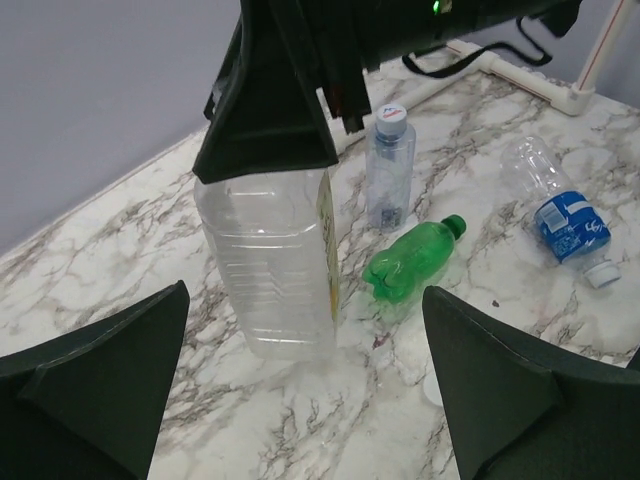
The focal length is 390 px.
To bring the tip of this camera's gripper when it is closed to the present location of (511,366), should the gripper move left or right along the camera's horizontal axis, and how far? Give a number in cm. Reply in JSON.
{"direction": "right", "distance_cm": 4.6}

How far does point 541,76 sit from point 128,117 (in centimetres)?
71.1

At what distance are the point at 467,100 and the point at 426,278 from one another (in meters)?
0.386

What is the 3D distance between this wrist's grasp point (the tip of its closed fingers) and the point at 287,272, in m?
0.121

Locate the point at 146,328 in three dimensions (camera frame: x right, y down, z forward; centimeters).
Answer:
(-5.1, 2.4, 11.2)

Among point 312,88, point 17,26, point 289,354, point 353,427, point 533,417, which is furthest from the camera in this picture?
point 17,26

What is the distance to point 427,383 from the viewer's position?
1.398 feet

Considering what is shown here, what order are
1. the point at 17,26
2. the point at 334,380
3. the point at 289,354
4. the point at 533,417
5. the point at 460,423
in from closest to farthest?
the point at 533,417
the point at 460,423
the point at 289,354
the point at 334,380
the point at 17,26

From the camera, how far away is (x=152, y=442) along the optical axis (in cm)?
11.8

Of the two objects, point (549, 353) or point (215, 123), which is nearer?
point (549, 353)

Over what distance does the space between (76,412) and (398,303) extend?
43.1 centimetres

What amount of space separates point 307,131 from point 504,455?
15.6 centimetres

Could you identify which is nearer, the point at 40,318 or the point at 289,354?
the point at 289,354

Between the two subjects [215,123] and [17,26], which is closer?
[215,123]

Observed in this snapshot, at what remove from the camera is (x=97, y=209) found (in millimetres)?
631

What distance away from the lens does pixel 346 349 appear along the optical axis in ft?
1.508

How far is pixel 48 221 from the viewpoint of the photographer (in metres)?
0.625

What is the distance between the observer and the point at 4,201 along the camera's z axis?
568mm

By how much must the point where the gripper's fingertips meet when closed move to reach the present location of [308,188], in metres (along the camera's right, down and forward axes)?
(-0.002, -0.053, 0.092)

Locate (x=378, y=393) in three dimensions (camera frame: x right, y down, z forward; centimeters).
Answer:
(6.1, 16.3, 42.9)

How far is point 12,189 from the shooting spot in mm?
566

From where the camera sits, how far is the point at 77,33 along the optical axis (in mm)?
519

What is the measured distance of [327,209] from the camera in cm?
27.4

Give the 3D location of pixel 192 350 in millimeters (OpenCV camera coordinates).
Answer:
(-160, 129, 479)

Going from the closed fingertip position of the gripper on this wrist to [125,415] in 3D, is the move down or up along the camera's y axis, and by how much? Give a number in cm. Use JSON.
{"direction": "down", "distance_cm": 2.5}

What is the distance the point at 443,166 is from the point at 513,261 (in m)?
0.186

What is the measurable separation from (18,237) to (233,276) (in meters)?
0.528
